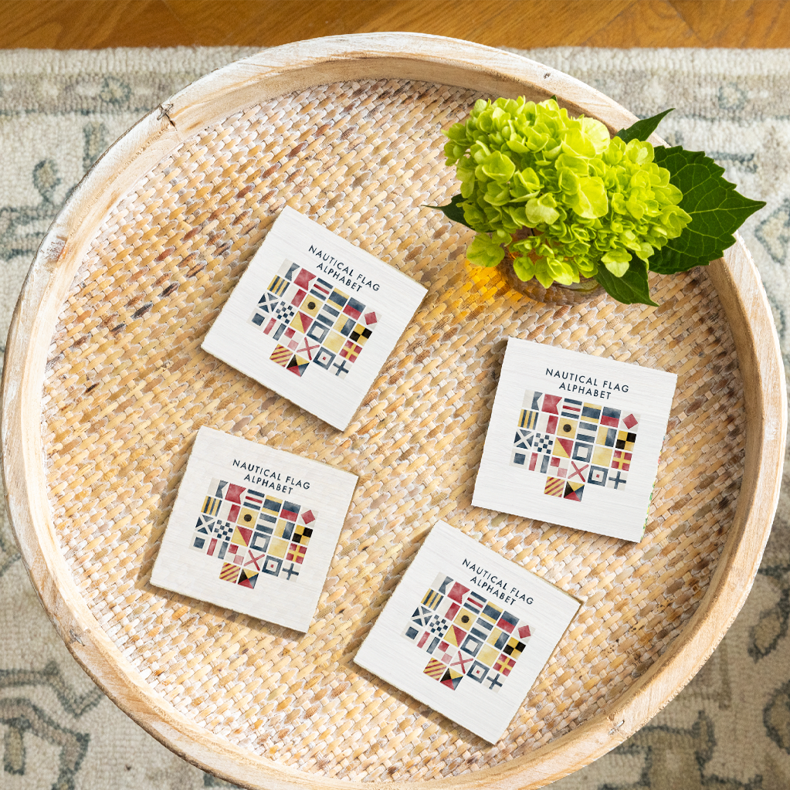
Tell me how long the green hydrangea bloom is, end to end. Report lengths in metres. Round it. 0.13 m
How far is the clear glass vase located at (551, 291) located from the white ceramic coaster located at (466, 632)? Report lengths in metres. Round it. 0.22 m
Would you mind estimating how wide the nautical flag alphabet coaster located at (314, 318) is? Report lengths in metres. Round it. 0.12 m
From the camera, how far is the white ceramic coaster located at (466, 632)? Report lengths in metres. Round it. 0.66 m
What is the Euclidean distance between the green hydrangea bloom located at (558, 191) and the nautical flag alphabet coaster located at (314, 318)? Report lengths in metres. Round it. 0.19 m
